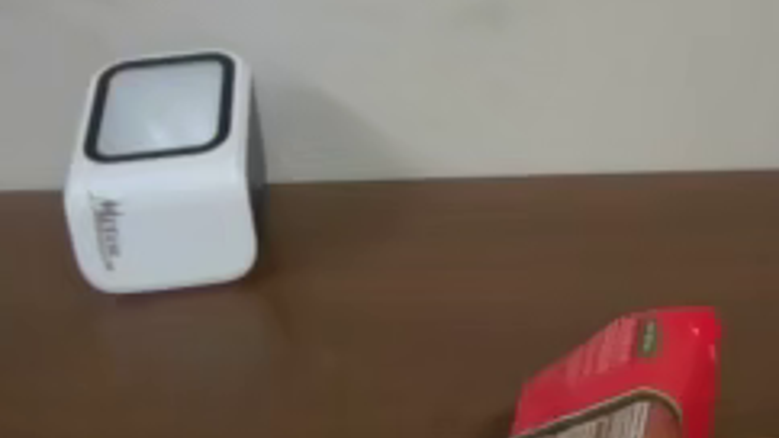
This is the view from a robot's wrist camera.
Please work out how wide the small rounded scanner is.
1. 0.093 metres
2. 0.287 metres
3. 0.164 metres
=> 1
What distance separates the small rounded scanner from the camera?
1. 0.515 metres
2. 0.940 metres
=> 1
